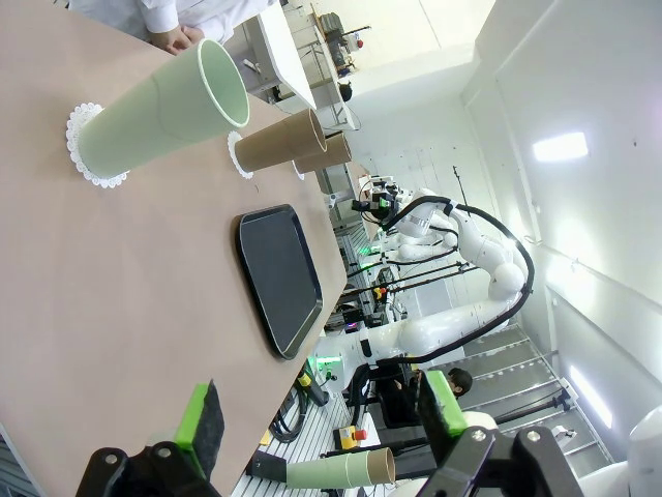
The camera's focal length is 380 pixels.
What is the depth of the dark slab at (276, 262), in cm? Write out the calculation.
Actual size ~ 27.8 cm
Edge pixels: (259, 211), (302, 341)
Size in pixels = sqrt((302 - 259)**2 + (341 - 211)**2) = 137 px
Depth = focal length * actual size / size in pixels = 380 * 27.8 / 137 = 77.1 cm
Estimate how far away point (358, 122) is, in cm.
503.6
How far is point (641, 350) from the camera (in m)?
2.127
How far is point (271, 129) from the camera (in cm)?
68.3
